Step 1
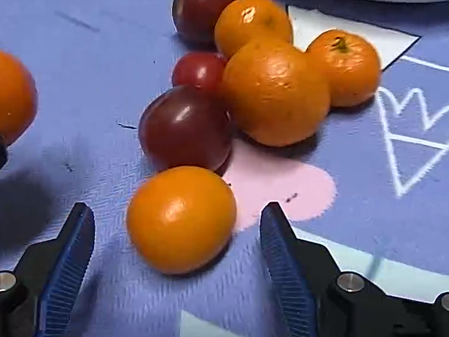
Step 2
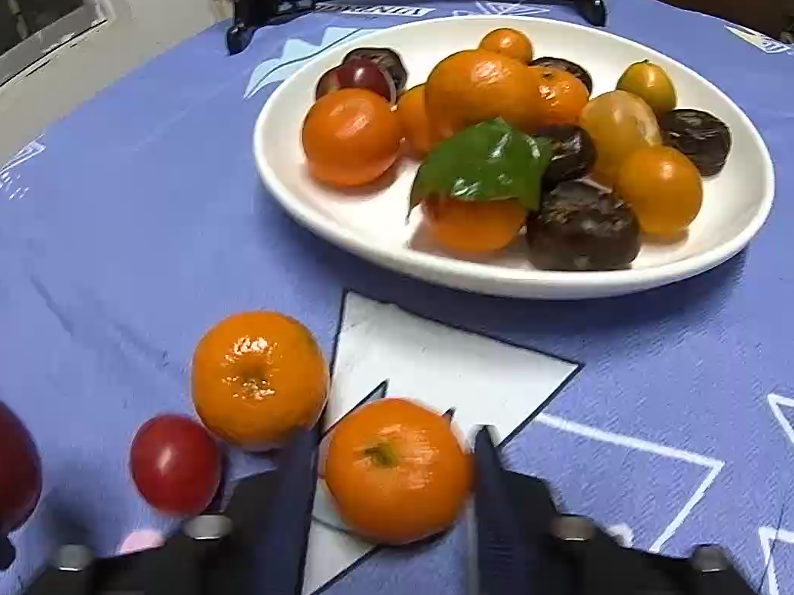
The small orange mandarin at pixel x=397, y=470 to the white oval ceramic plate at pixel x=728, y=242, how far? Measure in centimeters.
13.1 cm.
